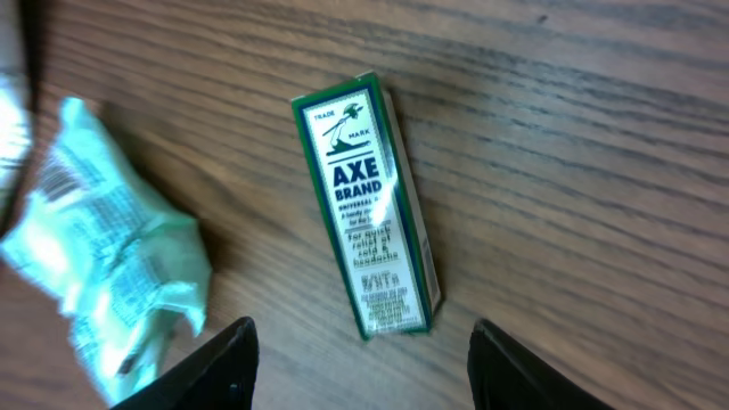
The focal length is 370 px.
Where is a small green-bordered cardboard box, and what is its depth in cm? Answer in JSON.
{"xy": [345, 114], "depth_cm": 11.9}
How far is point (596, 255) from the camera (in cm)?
13.9
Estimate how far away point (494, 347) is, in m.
0.077
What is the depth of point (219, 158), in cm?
16.6
